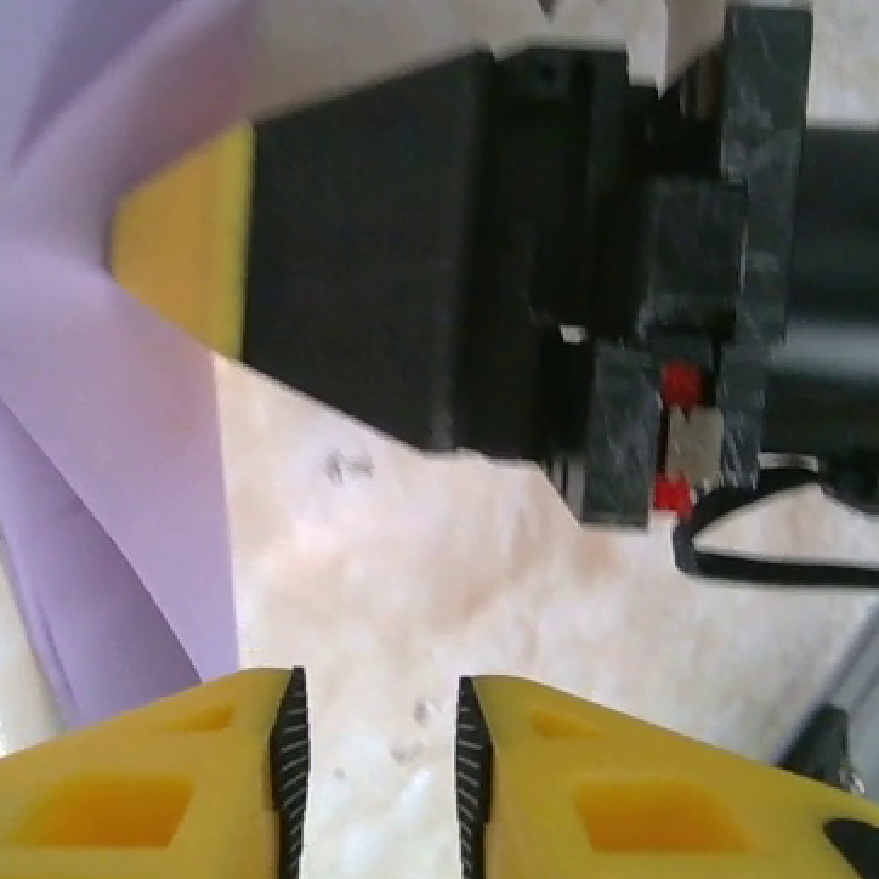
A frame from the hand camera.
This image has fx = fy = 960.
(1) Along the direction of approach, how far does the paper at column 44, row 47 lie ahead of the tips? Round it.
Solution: about 4in
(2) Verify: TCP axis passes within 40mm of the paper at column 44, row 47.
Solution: no
